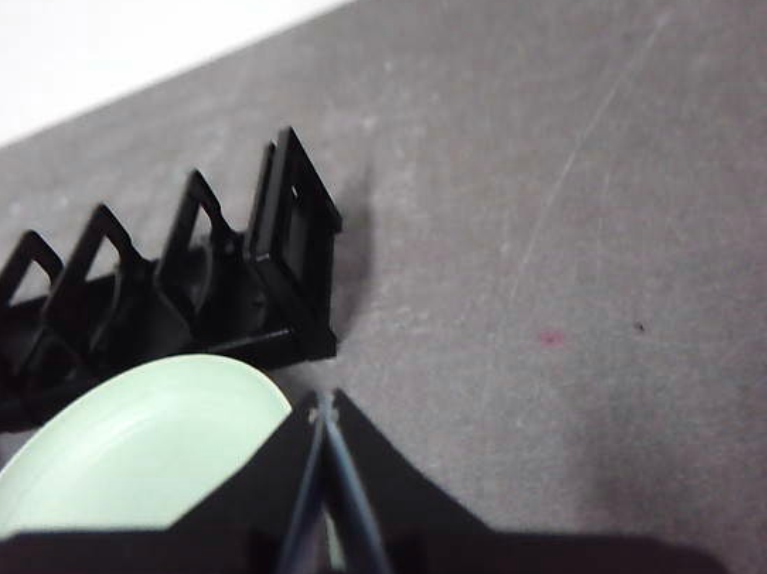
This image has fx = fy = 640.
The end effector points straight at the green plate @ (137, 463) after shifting 10.4 centimetres to the left and 14.9 centimetres down.
